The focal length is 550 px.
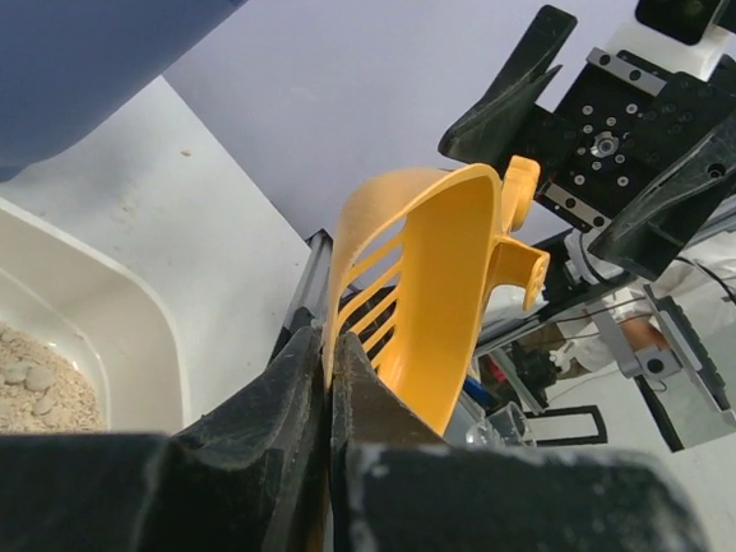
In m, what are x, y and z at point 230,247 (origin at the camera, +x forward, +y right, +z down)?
(0.651, -0.164, -0.033)

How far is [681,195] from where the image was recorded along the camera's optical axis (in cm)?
27.3

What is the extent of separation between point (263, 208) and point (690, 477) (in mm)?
2403

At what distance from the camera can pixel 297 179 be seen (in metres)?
0.844

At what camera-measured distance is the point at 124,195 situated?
54.0cm

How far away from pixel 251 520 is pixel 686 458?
2865mm

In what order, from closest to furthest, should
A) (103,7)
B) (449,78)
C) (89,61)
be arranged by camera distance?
(103,7)
(89,61)
(449,78)

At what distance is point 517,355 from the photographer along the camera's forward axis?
1545 mm

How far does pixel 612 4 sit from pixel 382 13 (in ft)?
0.944

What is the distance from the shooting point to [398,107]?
77.7 cm

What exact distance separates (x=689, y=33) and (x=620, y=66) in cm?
3.7

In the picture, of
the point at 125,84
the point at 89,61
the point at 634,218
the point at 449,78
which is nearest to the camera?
the point at 634,218

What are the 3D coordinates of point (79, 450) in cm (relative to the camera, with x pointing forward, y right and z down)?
(3.4, -1.8, 1.1)

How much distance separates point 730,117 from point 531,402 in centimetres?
135.1

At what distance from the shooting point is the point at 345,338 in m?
0.131

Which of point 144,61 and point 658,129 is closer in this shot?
point 658,129

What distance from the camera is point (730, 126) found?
0.933ft

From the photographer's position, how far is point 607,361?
5.266 ft

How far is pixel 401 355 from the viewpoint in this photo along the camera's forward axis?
8.08 inches

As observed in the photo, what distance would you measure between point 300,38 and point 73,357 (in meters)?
0.527

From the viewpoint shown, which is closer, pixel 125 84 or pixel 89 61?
pixel 89 61

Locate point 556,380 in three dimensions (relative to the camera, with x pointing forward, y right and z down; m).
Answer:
(1.567, 0.529, 0.294)

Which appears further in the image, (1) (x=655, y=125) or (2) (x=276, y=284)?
(2) (x=276, y=284)
